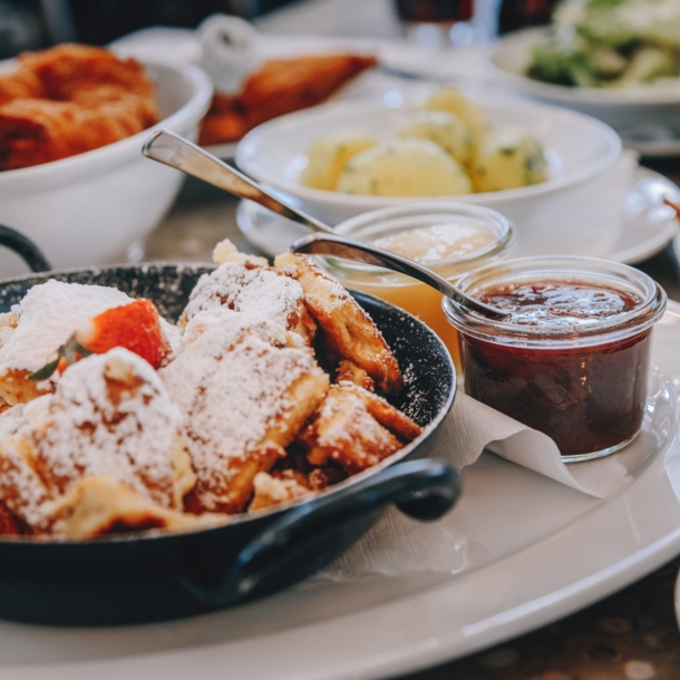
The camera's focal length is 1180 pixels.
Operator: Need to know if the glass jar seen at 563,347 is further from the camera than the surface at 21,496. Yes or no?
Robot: yes
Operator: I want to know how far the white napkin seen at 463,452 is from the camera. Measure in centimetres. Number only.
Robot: 42.1
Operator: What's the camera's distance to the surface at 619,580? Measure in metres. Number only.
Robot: 0.372
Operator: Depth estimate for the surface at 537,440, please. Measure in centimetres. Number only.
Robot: 41.4
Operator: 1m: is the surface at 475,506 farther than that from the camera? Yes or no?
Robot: no
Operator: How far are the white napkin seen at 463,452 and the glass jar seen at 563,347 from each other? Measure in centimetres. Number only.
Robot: 5.1
